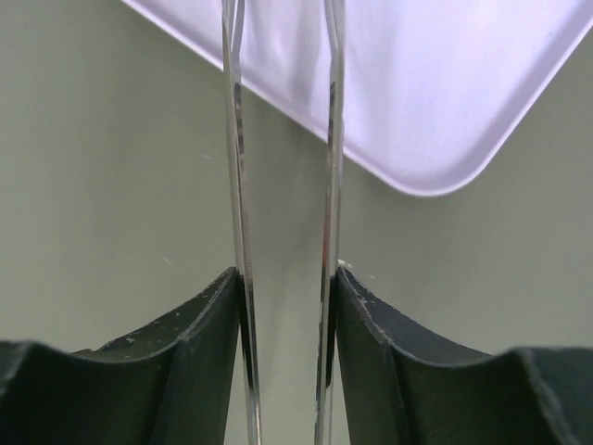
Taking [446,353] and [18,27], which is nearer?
[446,353]

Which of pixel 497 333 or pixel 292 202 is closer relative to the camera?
pixel 292 202

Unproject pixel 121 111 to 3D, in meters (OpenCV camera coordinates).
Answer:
(-0.084, -0.055, 0.174)

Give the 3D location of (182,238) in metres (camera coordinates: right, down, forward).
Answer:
(-0.060, 0.007, 0.190)

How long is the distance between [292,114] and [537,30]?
127 millimetres

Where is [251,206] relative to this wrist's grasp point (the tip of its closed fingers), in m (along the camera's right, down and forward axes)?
(-0.020, -0.030, 0.040)

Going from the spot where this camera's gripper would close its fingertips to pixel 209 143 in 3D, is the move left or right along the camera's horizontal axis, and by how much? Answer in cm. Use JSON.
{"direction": "left", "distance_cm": 3.9}

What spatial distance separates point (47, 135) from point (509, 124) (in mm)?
226

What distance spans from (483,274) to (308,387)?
0.400 feet

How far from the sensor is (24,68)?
167 millimetres

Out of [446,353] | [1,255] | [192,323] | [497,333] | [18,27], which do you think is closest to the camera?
[446,353]

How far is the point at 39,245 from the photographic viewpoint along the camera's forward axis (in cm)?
18.7

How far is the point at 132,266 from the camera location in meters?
0.192

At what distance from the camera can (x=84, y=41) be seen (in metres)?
0.166

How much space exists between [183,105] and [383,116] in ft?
0.320

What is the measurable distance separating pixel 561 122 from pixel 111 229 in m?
0.241

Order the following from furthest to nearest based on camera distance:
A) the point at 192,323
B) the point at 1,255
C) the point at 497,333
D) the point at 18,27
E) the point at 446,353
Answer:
the point at 497,333 > the point at 1,255 > the point at 18,27 > the point at 192,323 > the point at 446,353

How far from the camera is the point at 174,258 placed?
0.193 meters

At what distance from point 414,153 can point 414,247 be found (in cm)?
5.1

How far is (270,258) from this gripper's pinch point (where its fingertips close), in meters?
0.048

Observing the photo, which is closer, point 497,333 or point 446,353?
point 446,353

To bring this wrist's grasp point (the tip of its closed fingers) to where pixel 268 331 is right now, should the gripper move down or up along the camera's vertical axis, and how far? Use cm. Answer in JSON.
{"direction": "down", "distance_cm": 4.0}

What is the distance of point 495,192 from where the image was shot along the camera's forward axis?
19.5 centimetres

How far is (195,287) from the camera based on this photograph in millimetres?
197

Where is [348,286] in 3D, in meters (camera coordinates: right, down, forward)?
(0.017, 0.020, 0.120)

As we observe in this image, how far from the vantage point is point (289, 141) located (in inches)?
7.16

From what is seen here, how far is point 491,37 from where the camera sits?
17.4 centimetres
